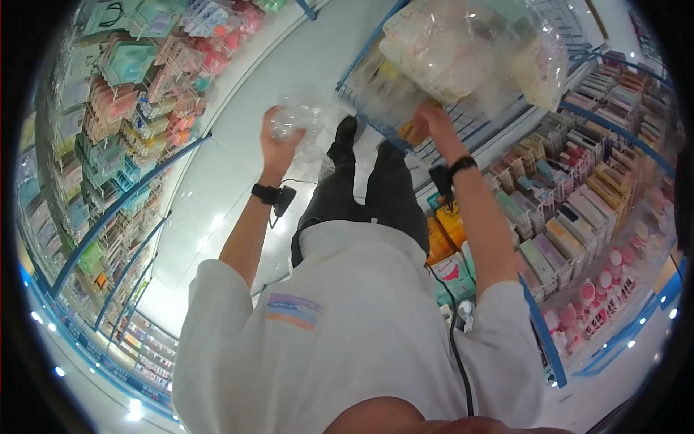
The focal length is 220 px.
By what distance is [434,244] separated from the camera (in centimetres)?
121.4

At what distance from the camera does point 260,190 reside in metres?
0.435

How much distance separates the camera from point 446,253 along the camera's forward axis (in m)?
1.227

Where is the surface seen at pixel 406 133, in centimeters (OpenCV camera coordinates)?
(18.2, -24.2, 74.0)

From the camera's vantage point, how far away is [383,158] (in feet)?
3.371

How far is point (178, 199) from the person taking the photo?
1.862 meters

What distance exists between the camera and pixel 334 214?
67.0 cm

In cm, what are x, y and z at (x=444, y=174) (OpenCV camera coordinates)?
(19.5, -6.2, 45.3)

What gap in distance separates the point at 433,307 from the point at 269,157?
1.312ft

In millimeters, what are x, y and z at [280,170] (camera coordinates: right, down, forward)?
(-153, -68, 441)

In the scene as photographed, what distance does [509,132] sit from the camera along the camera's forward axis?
118.7 centimetres

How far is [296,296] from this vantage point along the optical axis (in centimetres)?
26.1

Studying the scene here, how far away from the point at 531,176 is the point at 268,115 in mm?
1497

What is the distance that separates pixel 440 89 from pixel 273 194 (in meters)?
0.488

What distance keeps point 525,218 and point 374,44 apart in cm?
100.9

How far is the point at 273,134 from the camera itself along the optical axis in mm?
399
